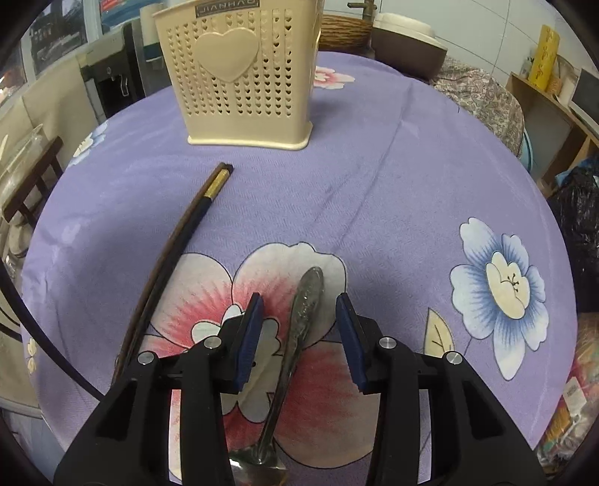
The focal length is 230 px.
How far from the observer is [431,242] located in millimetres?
154

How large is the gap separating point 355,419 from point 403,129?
0.969 ft

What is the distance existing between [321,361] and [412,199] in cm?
14.7

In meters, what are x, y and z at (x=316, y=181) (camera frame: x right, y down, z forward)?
(0.014, -0.049, 0.183)

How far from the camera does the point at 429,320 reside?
0.12m

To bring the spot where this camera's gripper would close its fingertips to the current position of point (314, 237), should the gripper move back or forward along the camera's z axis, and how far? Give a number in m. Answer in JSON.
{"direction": "forward", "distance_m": 0.024}

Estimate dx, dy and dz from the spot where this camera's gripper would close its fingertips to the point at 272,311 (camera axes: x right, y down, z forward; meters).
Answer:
(-0.016, 0.003, -0.004)

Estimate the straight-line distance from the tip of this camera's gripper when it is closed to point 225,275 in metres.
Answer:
0.05

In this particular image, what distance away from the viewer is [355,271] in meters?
0.14

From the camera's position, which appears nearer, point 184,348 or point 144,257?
point 184,348

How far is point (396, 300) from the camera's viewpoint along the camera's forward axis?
0.13 metres

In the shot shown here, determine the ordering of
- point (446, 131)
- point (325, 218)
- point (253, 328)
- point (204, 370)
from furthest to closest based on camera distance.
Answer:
1. point (446, 131)
2. point (325, 218)
3. point (253, 328)
4. point (204, 370)

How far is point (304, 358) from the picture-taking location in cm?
11.2

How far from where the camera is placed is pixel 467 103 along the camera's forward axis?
44.8 centimetres

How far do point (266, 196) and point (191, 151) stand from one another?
111 millimetres

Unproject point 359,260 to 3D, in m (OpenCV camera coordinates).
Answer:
(0.039, 0.012, 0.144)

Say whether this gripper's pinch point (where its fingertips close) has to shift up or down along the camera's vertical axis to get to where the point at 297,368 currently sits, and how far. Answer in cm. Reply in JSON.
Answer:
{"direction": "down", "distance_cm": 3.0}

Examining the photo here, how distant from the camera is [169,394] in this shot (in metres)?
0.06

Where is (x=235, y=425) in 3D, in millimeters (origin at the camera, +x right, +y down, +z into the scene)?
(-33, 96, 88)

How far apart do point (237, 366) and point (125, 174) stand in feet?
0.79

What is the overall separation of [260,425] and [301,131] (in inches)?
8.84

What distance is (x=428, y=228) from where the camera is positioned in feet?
0.53

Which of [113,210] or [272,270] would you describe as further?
[113,210]

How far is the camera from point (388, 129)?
0.785 feet

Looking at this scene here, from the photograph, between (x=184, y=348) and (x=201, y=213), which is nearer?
(x=184, y=348)

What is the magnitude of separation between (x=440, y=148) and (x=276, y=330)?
27.3 cm

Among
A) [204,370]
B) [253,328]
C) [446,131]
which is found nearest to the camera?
[204,370]
